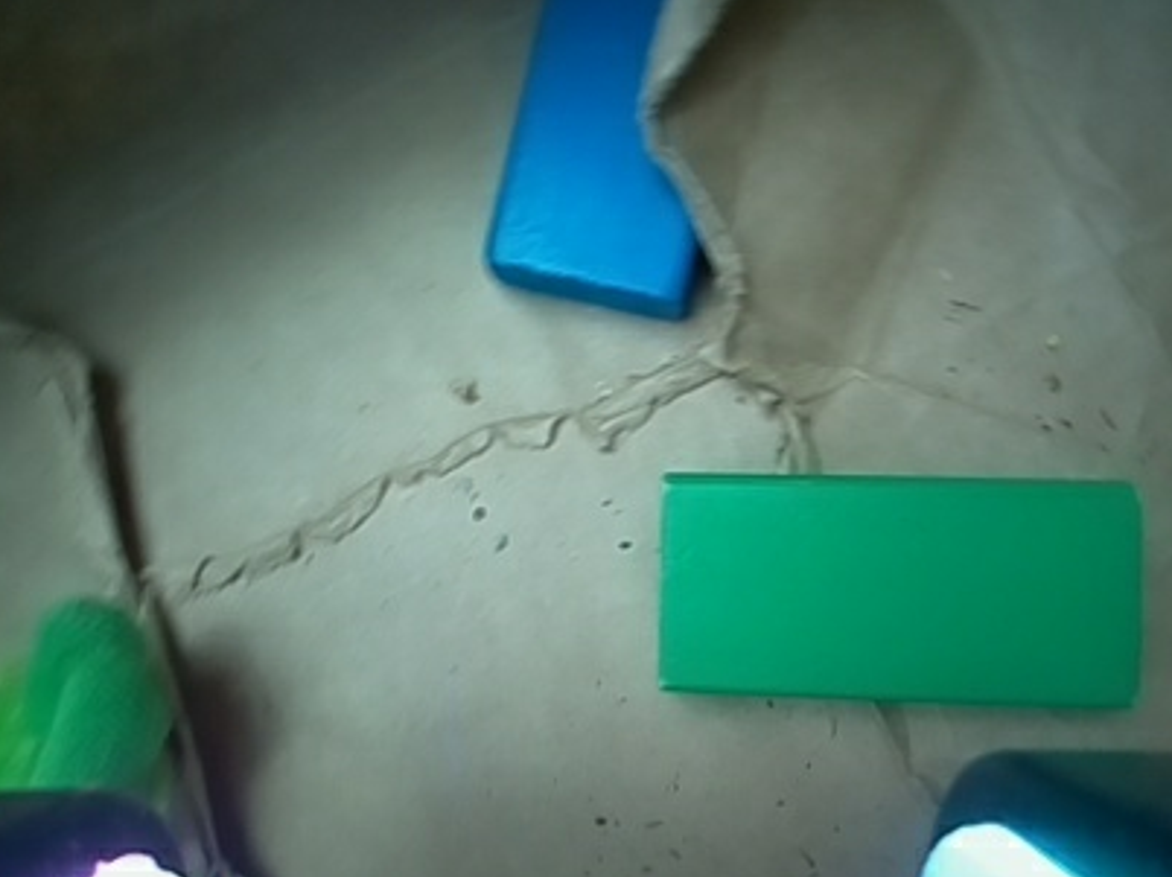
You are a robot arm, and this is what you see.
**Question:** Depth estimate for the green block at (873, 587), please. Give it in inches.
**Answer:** about 4.8 in

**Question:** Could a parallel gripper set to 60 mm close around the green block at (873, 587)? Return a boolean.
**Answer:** true

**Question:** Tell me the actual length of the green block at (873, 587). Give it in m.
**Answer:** about 0.060 m

